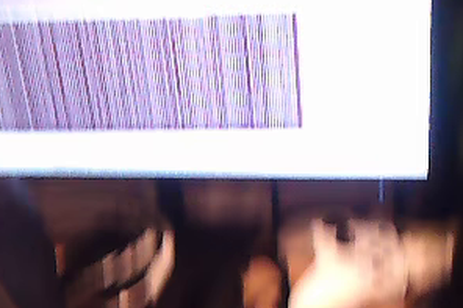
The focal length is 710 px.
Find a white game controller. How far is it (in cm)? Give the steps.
Position in the image: (368, 265)
Edges: (304, 274), (448, 274)
Size in the image = 448 - 304 = 144 px
Actual size ≈ 12.4 cm
Distance = focal length · actual size / size in the image = 710 · 12.4 / 144 = 61.1 cm
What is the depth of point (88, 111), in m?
0.59
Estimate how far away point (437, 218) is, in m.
0.64
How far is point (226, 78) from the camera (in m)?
0.56
